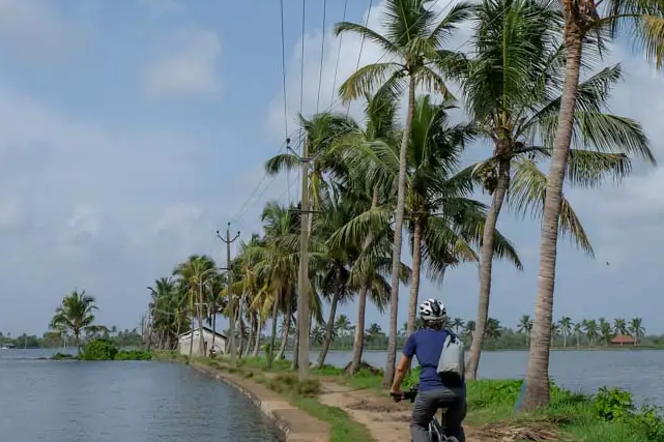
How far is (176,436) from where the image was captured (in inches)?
889

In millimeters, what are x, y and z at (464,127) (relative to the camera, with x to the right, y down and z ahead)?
(4063, -2868, 28446)

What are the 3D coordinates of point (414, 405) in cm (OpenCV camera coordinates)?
(77, 173, 871)

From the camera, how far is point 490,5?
20.6 metres

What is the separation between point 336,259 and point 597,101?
67.4 ft

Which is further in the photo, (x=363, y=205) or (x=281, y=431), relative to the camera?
(x=363, y=205)

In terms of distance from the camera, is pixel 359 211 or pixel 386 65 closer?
pixel 386 65

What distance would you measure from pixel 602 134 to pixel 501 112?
106 inches

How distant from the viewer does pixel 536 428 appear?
1493 centimetres

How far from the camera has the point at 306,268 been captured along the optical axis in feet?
99.9

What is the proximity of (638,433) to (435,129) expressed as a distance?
1697cm

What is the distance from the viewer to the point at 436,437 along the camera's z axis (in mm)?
8753

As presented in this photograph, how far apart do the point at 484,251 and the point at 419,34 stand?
656 centimetres

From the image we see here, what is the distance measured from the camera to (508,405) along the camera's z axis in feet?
63.5

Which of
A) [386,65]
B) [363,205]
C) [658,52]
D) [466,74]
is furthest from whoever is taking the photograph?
[363,205]

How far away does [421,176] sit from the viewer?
2900cm

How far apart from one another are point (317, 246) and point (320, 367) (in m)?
7.92

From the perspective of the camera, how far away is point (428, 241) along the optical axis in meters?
31.4

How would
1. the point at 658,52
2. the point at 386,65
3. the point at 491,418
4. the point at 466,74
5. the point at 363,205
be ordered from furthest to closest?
the point at 363,205
the point at 386,65
the point at 466,74
the point at 491,418
the point at 658,52

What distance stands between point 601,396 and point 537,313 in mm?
1775

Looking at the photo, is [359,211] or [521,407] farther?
[359,211]

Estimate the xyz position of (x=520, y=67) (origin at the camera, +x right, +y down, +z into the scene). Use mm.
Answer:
(3818, -3113, 18812)

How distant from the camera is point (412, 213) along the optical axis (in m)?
30.6
